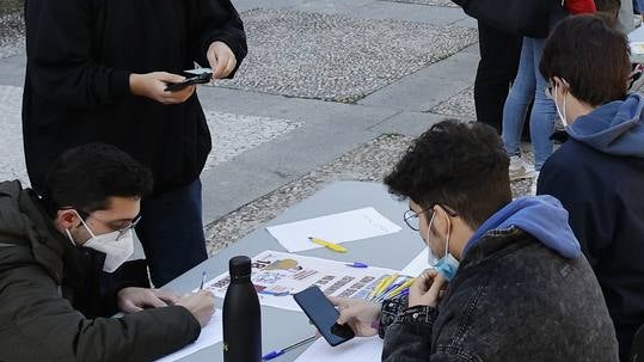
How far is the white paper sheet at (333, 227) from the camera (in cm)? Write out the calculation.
Opposite edges: (279, 245), (394, 222)
Real size ≈ 34.1 cm
Size in pixels = √((394 − 279)² + (245 − 222)²) = 117 px
Focal length ≈ 1270 px
Depth = focal length × real size ÷ size in pixels = 1270 × 34.1 ÷ 117 = 370.1 cm
